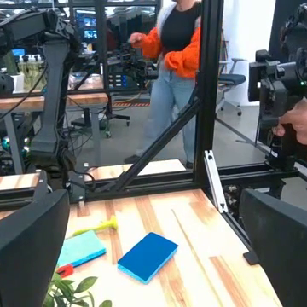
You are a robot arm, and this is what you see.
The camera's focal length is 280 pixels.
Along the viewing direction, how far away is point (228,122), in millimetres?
3795 mm
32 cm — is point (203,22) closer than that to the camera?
No
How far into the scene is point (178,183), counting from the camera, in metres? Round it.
0.72 m
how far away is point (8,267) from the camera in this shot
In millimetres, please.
62 mm
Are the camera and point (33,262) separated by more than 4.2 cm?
Yes
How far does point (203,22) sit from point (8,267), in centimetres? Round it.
62 cm
